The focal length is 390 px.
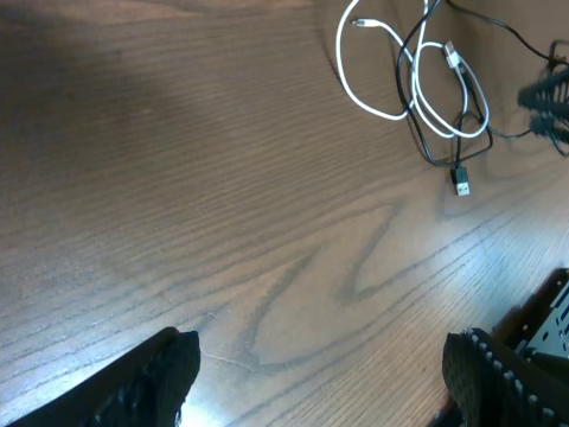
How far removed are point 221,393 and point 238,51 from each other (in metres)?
0.227

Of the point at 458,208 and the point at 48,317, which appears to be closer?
the point at 48,317

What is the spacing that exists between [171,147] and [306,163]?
0.100m

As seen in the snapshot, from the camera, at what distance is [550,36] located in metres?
0.555

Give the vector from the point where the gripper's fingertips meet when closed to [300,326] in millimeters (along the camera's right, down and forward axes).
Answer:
(3, 48, 185)

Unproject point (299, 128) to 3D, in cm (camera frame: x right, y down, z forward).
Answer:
(1.2, -6.4, 29.4)

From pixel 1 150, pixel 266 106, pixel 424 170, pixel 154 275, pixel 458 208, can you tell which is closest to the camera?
pixel 1 150

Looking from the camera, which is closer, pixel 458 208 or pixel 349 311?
pixel 349 311

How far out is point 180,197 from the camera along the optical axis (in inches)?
9.59

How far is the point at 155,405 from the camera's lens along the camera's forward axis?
84 mm

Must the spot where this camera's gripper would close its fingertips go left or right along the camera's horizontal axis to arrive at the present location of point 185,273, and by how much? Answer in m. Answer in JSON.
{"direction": "left", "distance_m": 0.068}

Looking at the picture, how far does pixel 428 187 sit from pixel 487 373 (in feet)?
1.034

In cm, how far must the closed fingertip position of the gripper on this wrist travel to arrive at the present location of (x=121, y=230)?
16.5

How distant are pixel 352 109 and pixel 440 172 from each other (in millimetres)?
125

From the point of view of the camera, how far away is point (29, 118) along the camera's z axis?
0.680 ft

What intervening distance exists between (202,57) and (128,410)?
0.232 metres

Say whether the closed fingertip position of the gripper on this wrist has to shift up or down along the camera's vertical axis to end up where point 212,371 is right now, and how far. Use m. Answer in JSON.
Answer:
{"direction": "down", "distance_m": 0.065}

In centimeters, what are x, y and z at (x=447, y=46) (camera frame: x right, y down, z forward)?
(17.7, -18.1, 40.0)

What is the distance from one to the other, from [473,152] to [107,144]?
1.202 ft

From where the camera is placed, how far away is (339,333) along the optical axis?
0.978 feet

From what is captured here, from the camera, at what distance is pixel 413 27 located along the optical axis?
376 mm

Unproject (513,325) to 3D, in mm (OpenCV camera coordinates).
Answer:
(274, 134, 432)

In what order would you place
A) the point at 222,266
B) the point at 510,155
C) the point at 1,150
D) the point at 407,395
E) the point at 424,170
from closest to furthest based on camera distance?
the point at 1,150 < the point at 222,266 < the point at 407,395 < the point at 424,170 < the point at 510,155

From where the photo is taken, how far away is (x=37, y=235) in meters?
0.205

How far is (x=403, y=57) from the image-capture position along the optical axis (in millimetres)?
364

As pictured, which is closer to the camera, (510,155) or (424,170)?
(424,170)

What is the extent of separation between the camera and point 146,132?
236mm
